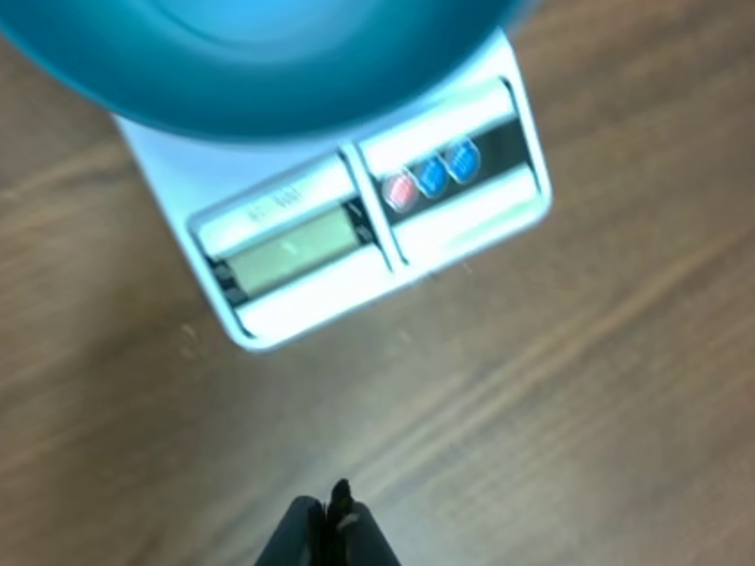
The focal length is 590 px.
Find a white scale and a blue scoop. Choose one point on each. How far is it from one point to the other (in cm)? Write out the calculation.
White scale: pixel (317, 220), depth ~ 23.7 cm
Blue scoop: pixel (213, 67), depth ~ 19.7 cm
Gap across the image ~ 5.6 cm
Depth gap = 23.7 - 19.7 = 4.0 cm
Total distance = sqrt(gap across the image**2 + depth gap**2) = sqrt(5.6**2 + 4.0**2) = 6.9 cm
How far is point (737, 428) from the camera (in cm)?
31.1
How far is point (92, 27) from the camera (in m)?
0.18
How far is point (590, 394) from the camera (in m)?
0.29
